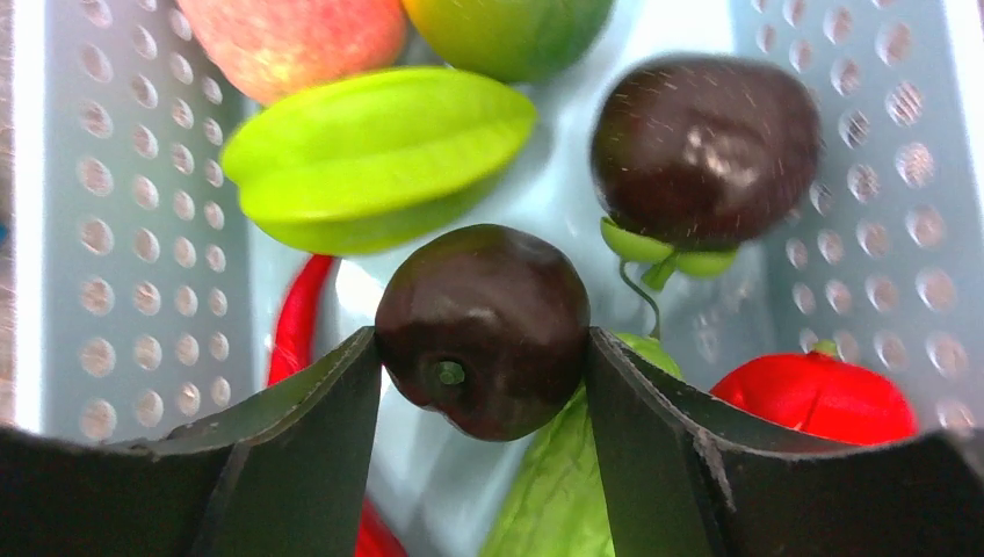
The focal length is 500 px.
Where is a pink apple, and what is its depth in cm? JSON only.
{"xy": [290, 35], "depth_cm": 14.1}
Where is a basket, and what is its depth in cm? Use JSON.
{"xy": [116, 231], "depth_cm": 12.7}
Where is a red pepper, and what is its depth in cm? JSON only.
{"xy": [818, 395], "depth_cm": 12.7}
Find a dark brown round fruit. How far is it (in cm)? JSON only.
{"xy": [482, 308], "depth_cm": 12.1}
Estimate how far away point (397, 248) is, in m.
0.187
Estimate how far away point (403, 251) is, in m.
0.187
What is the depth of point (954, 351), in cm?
11.0
